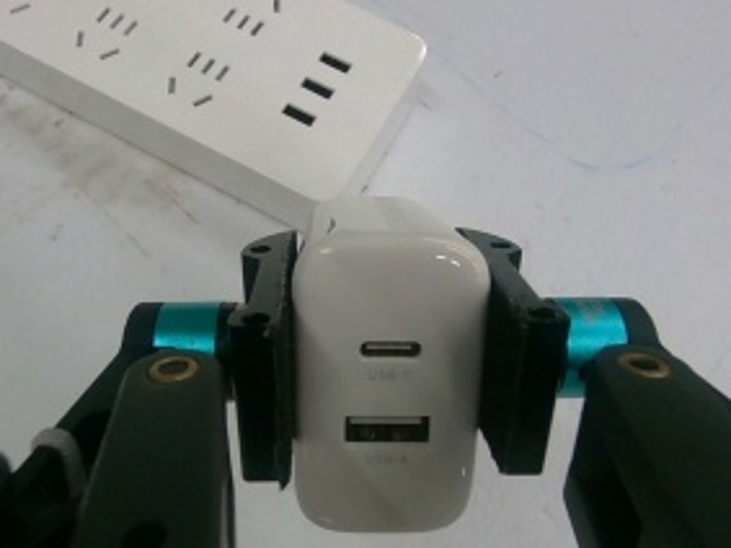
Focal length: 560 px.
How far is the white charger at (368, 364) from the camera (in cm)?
9.3
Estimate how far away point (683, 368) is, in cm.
7.4
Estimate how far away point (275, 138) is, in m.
0.203
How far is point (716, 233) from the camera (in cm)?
23.3
